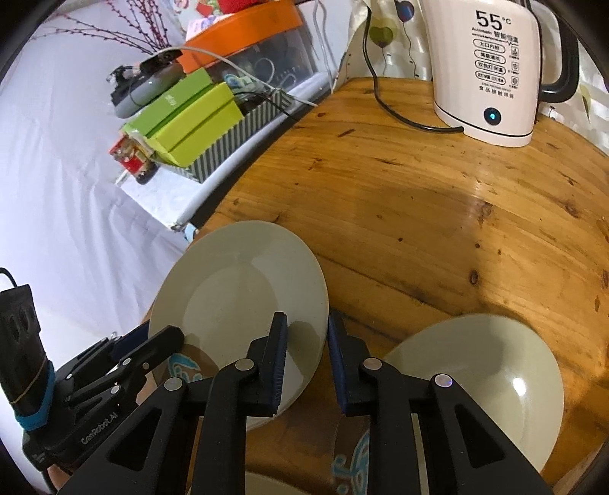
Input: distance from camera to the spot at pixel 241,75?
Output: 0.332 m
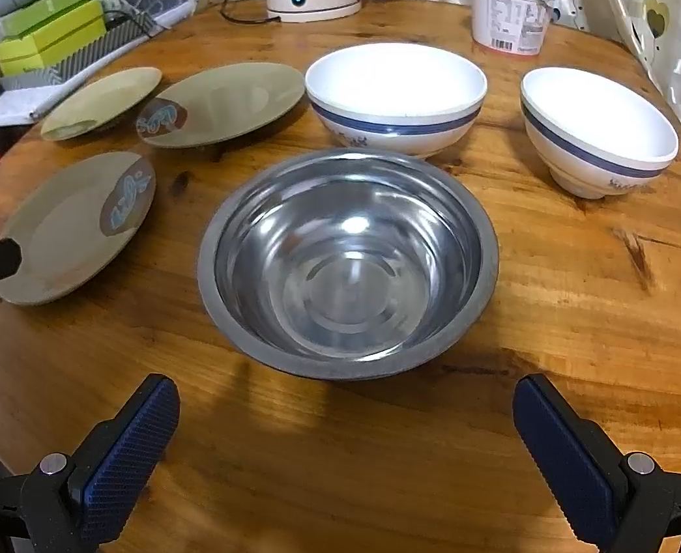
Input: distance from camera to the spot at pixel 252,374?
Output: 0.176 m
